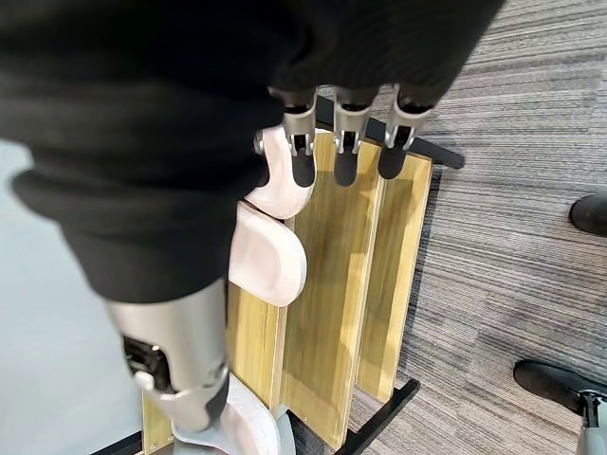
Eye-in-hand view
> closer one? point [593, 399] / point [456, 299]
Point [593, 399]
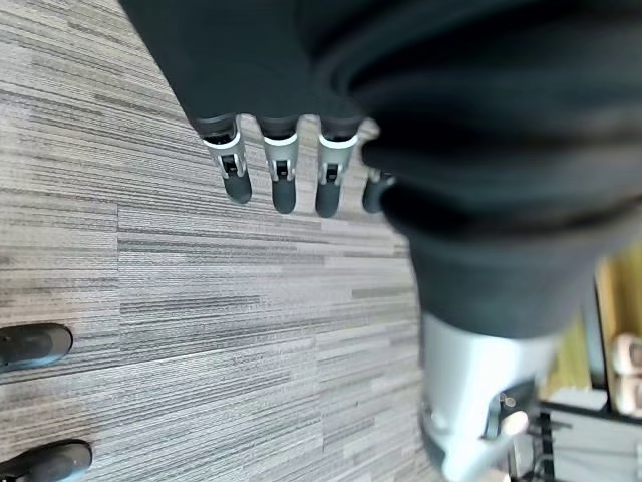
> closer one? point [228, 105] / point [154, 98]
Point [228, 105]
